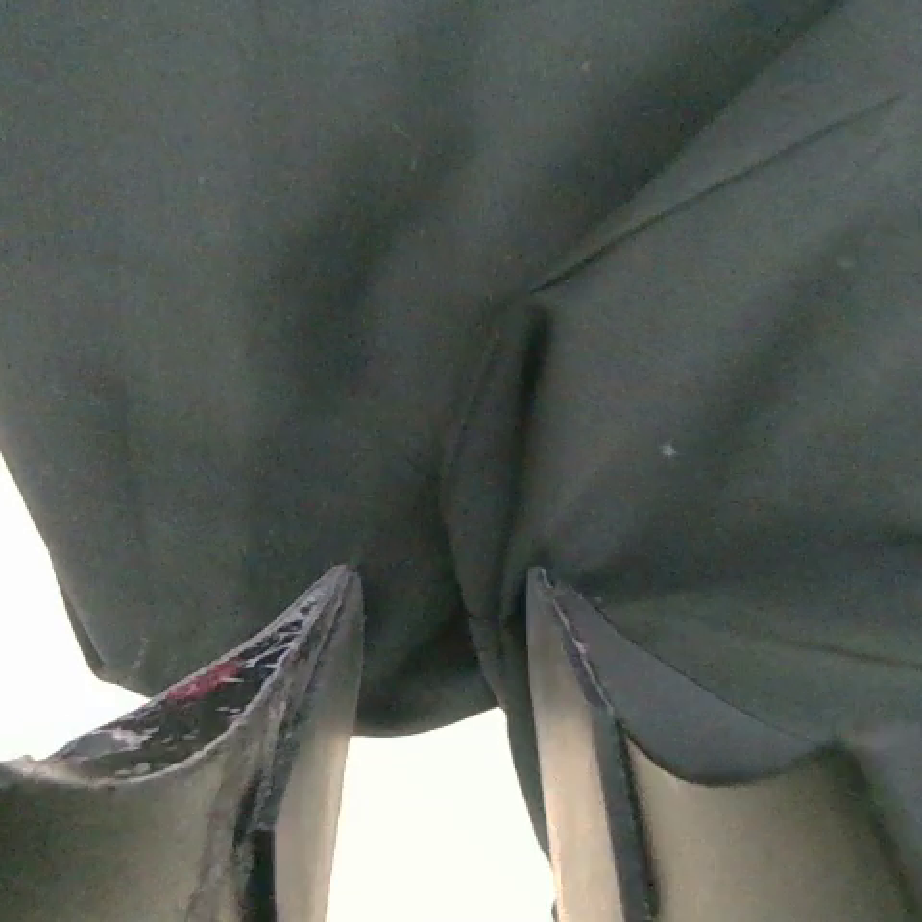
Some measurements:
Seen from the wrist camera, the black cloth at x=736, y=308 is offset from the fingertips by 4.4 cm right.
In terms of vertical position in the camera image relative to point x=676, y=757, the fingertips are further up.
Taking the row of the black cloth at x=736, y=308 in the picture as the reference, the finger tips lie below it.
